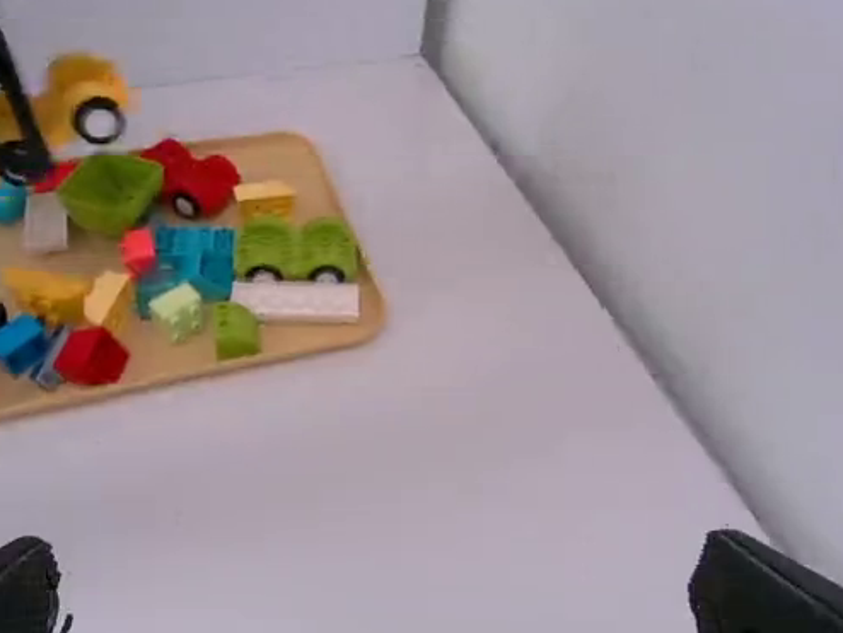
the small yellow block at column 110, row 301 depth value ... 46.7 cm
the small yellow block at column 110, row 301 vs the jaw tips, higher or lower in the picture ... higher
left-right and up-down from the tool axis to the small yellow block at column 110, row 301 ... left: 18.8 cm and down: 11.5 cm
